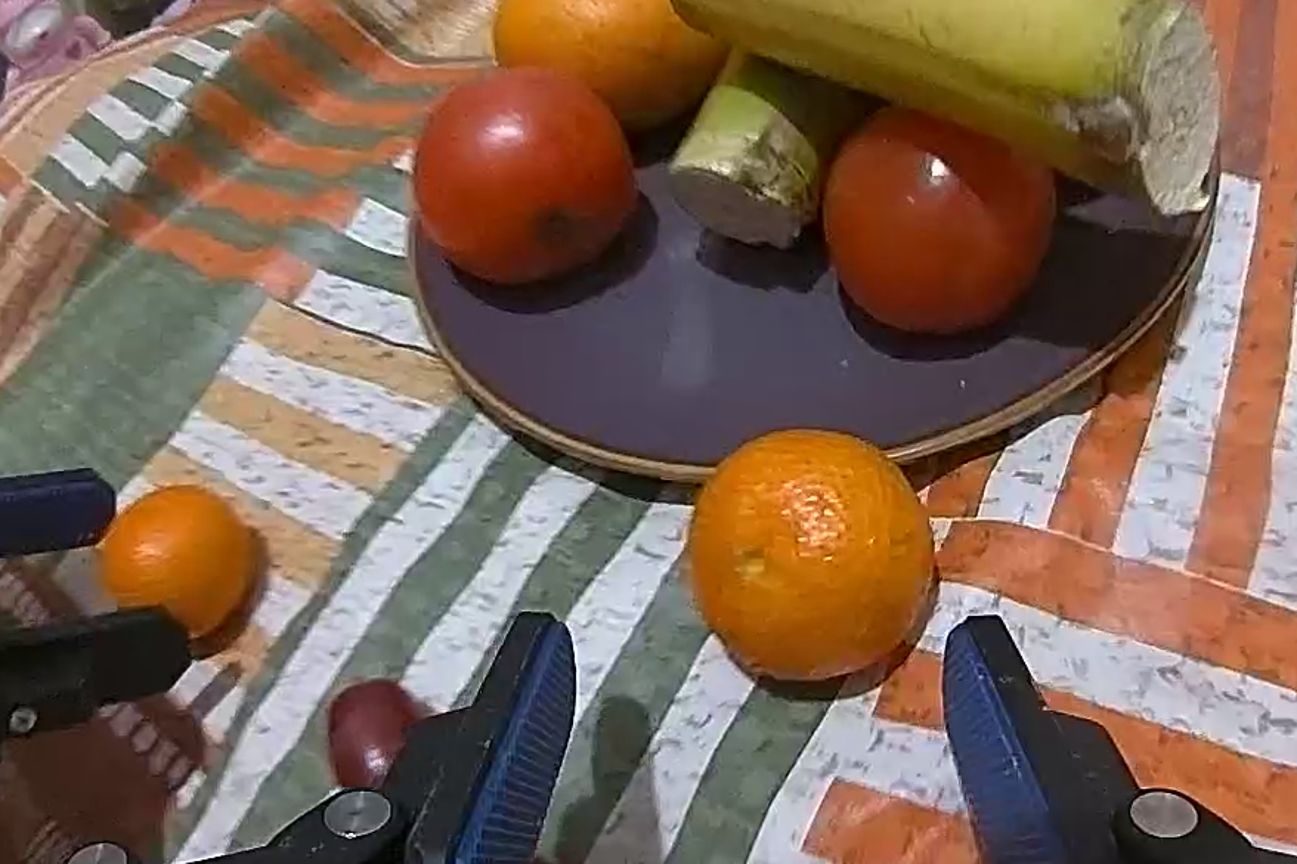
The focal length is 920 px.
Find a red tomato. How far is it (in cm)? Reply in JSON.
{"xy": [938, 223], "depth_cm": 15.5}
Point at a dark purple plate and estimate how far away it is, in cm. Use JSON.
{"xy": [692, 343], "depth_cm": 19.2}
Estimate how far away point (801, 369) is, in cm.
18.3
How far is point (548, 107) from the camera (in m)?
0.182
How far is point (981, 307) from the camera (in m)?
0.163
